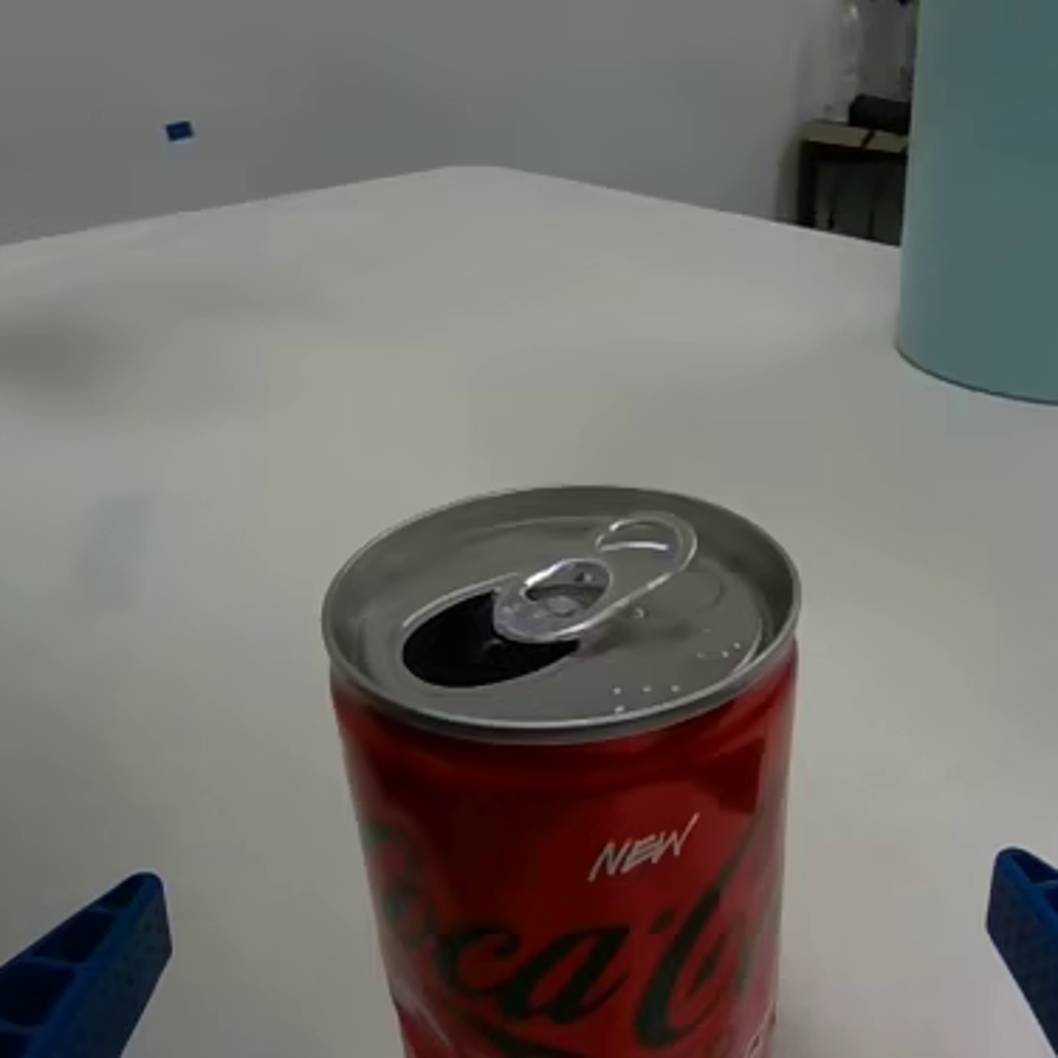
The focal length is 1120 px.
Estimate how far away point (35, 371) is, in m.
0.525
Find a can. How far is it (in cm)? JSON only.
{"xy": [568, 777], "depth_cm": 10.3}
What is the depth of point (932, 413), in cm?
43.4
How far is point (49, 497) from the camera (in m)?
0.397
